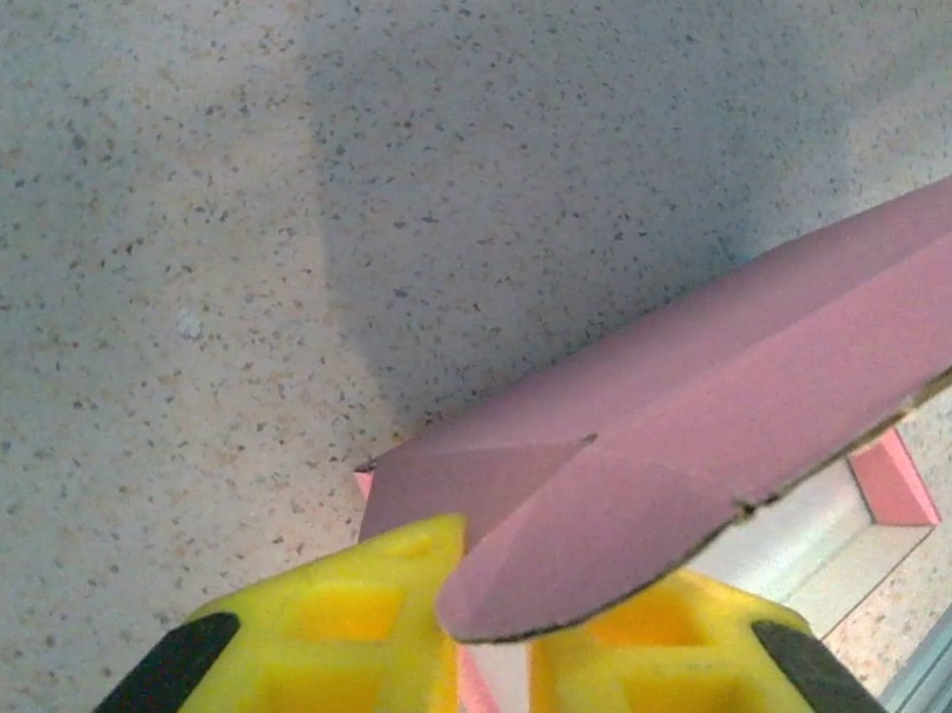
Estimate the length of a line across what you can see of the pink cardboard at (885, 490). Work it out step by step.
True span ≈ 2.5 cm
Endpoints: (867, 500), (918, 474)
Apparent span = sqrt((918 - 867)^2 + (500 - 474)^2) = 57 px
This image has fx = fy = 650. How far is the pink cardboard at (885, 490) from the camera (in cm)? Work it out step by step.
Distance from the camera = focal length * true span / apparent span = 650 * 2.5 / 57 = 28.5 cm
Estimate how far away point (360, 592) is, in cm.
7.0
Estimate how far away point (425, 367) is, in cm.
23.7
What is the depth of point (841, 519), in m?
0.288
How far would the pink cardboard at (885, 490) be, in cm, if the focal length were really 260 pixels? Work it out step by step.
Distance from the camera = focal length * true span / apparent span = 260 * 2.5 / 57 = 11.4 cm
